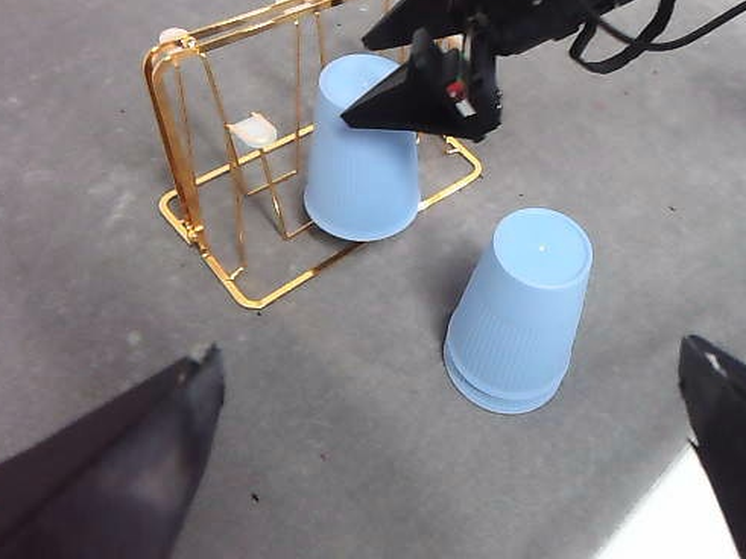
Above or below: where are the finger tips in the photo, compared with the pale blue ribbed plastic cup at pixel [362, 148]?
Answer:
Below.
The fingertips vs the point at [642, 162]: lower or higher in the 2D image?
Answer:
Lower.
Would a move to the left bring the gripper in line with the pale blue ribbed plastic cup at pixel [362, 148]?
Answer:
Yep.
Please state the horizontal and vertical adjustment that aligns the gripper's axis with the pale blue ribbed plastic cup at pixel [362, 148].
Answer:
Left: 57 millimeters, down: 51 millimeters.
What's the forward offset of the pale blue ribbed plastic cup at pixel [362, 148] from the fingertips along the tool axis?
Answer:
About 304 millimeters.
